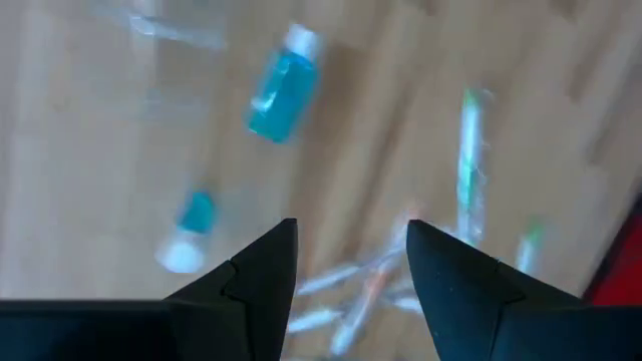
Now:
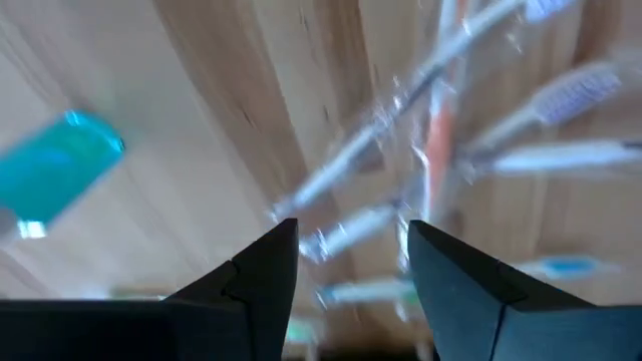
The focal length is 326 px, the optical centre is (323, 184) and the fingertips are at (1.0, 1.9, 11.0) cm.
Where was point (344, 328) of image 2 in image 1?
out of view
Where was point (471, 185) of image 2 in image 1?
[385, 310]
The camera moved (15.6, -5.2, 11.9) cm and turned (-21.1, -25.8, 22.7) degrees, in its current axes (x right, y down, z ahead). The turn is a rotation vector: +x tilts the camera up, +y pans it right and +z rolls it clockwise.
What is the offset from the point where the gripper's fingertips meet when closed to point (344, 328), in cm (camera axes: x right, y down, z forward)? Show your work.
Same point in image 1: out of view, so can't triangulate
Depth: about 28.1 cm
Right of the camera = (x - centre x) * depth / focal length = (344 - 323) * 28.1 / 326 = 1.8 cm
Down from the camera = (y - centre y) * depth / focal length = (328 - 184) * 28.1 / 326 = 12.4 cm
From the fingertips = (right, down, depth) - fingertips = (1.8, 12.4, 28.1) - (1.0, 1.9, 11.0) = (0.8, 10.5, 17.1) cm
Would closing now pinch that exact spot? no
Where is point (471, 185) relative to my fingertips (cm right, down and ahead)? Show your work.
Same point in image 1: (385, 310)
Lens distortion: small
Without the rotation = (385, 310) rotated by (21.1, 25.8, -22.7) degrees = (583, 128)
Parallax in x = 583 - 471 = 112 px
Pixels from centre = 583 - 323 = 260 px
Depth = (focal length * move right - pixels from centre * move ahead) / parallax = (326 * 15.6 - 260 * 11.9) / 112 = (5085.6 - 3094) / 112 = 1991.6 / 112 = 17.8 cm
Right of the camera = (x - centre x) * depth / focal length = (471 - 323) * 17.8 / 326 = 8.1 cm
Down from the camera = (y - centre y) * depth / focal length = (185 - 184) * 17.8 / 326 = 0.1 cm
From the fingertips = (right, down, depth) - fingertips = (8.1, 0.1, 17.8) - (1.0, 1.9, 11.0) = (7.1, -1.8, 6.8) cm
Would closing now pinch that exact spot? no
